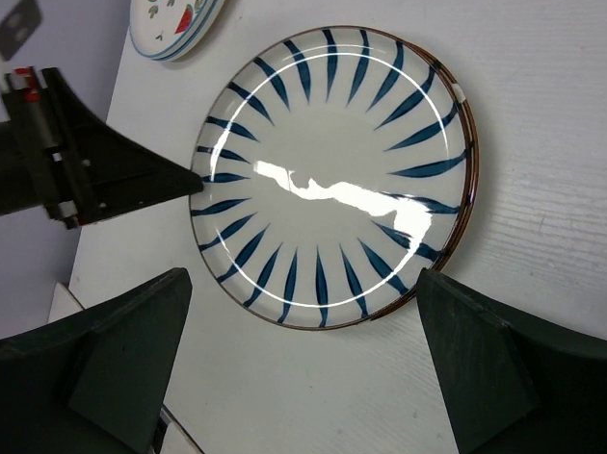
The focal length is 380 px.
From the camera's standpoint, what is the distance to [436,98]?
0.229 m

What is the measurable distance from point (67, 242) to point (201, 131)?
1.431 feet

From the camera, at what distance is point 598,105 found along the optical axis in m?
0.184

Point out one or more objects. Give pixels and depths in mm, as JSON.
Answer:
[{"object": "strawberry plate", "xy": [174, 24], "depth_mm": 437}]

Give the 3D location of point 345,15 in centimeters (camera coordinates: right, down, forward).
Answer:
(3.3, -16.6, 29.4)

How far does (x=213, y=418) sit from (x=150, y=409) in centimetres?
26.0

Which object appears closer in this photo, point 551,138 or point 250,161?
point 551,138

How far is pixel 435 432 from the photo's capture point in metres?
0.217

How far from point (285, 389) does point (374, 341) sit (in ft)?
0.292

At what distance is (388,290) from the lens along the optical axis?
0.224m

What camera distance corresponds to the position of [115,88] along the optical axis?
22.43 inches

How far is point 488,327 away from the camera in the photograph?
0.090 m

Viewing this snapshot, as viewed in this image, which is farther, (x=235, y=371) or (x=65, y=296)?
(x=65, y=296)

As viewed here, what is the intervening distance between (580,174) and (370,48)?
15.1 centimetres

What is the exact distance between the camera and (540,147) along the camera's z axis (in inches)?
7.80

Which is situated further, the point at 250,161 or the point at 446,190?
the point at 250,161

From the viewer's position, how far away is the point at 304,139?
29.4 cm

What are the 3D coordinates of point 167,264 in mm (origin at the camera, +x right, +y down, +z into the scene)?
(-151, 42, 421)
